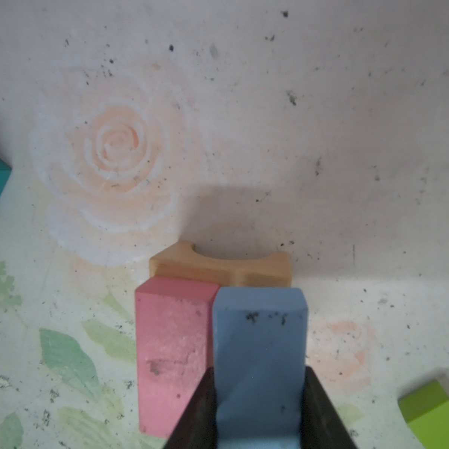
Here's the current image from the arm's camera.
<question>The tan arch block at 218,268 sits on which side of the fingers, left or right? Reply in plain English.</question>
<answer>From the hand's current position, the tan arch block at 218,268 is to the left.</answer>
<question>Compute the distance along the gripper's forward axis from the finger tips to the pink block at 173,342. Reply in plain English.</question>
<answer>Depth-wise, along the approach, the pink block at 173,342 lies in front of the fingers by 6 mm.</answer>
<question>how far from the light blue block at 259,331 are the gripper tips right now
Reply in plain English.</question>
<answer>The distance separating the light blue block at 259,331 from the fingertips is 31 mm.</answer>
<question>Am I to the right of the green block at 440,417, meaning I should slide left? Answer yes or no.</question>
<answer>no</answer>
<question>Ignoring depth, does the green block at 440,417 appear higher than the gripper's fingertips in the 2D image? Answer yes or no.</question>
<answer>No.</answer>
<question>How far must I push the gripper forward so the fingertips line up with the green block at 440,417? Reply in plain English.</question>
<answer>Looking down the gripper's axis, the fingertips are behind the green block at 440,417 by 11 mm.</answer>
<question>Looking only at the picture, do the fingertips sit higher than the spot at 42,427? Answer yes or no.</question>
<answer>Yes.</answer>
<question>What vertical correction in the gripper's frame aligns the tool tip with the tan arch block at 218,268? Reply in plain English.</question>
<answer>The up/down offset of the tan arch block at 218,268 from the tool axis, in the tool frame, is 32 mm up.</answer>
